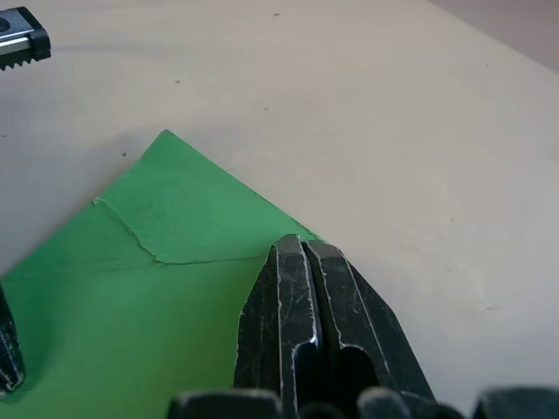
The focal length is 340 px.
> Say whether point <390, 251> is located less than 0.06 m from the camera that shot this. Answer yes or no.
No.
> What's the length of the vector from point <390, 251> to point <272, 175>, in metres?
0.049
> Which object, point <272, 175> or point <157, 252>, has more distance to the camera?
point <272, 175>
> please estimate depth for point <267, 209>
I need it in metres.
0.117
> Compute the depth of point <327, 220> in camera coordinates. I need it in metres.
0.115
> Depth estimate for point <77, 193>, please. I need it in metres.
0.119
